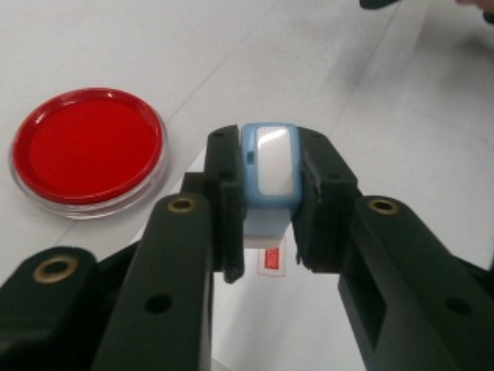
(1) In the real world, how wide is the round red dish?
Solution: 7.4 cm
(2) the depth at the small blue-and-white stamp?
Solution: 9.8 cm
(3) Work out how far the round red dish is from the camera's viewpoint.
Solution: 18.0 cm
